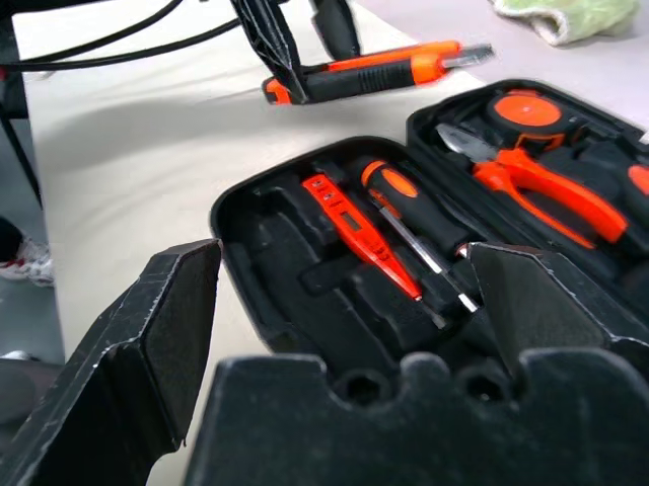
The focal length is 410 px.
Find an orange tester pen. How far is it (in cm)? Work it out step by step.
Location: (350, 228)
Edge pixels: (350, 248), (376, 227)
Apparent span = sqrt((376 - 350)^2 + (248 - 227)^2) = 33 px
Physical span ≈ 2.0 cm
Distance from the camera = focal length * physical span / apparent span = 410 * 2.0 / 33 = 24.8 cm
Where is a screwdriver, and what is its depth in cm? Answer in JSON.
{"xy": [407, 203], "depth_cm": 23.9}
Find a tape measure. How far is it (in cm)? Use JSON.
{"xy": [517, 106], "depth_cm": 29.0}
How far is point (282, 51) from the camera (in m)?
0.245
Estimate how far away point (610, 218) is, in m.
0.225
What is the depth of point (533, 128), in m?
0.273
